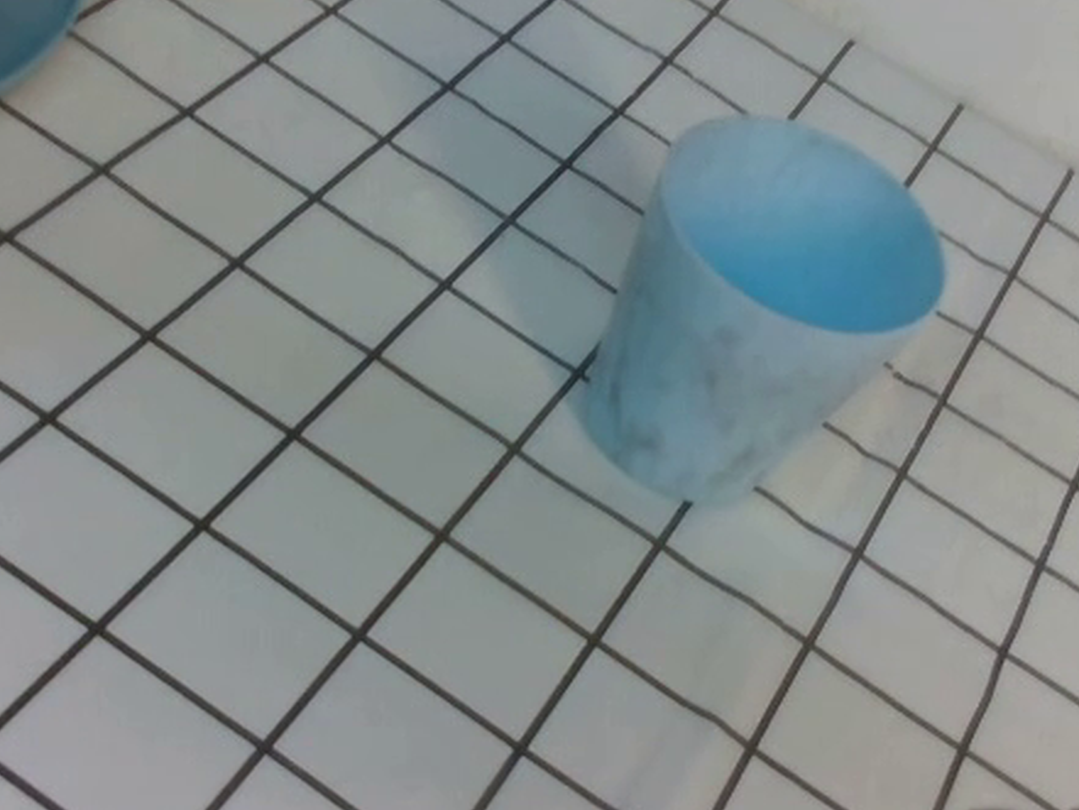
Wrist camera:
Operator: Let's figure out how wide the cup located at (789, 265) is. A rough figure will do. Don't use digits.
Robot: seven centimetres
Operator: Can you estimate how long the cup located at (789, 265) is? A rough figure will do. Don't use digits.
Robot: ten centimetres
